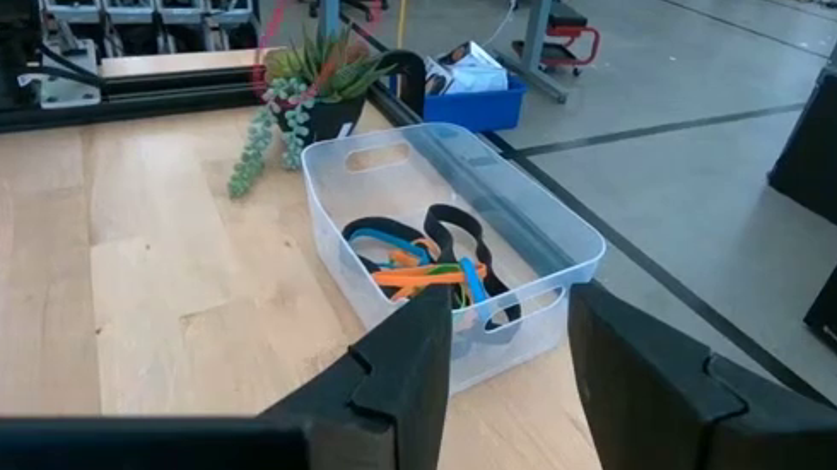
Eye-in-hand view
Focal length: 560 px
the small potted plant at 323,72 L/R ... Left
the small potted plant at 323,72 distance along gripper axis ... 42.5 cm
